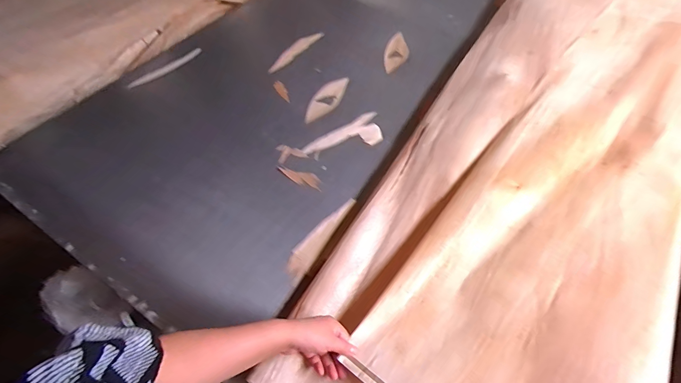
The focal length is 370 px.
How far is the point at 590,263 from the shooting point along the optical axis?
1.905ft

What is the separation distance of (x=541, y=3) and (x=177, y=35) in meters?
2.013

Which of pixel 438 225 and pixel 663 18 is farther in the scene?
pixel 663 18

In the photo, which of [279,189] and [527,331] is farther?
[279,189]

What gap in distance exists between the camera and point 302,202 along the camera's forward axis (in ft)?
2.765

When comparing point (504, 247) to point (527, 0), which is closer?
point (504, 247)

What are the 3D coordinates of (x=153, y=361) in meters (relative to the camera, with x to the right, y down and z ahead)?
(-0.182, 0.165, 0.355)

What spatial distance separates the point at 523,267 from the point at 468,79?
0.618 m

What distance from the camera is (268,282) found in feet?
2.389

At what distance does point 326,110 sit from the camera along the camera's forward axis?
107.2 cm

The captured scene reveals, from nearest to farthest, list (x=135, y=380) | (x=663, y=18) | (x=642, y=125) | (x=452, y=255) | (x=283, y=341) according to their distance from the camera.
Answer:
1. (x=135, y=380)
2. (x=283, y=341)
3. (x=452, y=255)
4. (x=642, y=125)
5. (x=663, y=18)

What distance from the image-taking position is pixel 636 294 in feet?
1.749

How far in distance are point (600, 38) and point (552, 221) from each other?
75.0cm

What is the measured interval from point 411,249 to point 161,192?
629mm

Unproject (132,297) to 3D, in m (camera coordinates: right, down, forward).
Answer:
(-0.399, 0.203, 0.701)

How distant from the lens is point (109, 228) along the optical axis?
847 millimetres

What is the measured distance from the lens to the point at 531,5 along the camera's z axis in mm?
1253

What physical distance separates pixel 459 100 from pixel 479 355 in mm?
657

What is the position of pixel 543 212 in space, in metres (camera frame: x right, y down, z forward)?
(0.379, 0.039, 0.685)

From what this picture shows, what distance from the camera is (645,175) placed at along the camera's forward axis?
68.9cm

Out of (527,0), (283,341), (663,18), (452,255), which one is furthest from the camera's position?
(527,0)

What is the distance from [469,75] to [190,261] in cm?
87.8

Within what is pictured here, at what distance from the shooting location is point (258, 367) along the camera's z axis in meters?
0.577
